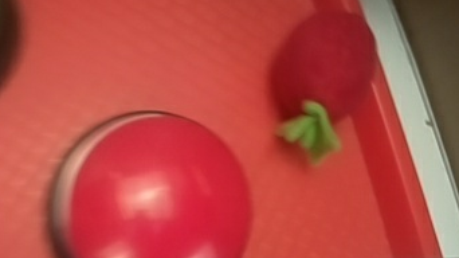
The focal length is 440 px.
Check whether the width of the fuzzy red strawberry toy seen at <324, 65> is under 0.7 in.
No.

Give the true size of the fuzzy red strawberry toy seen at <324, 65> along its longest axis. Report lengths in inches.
2.6 in.

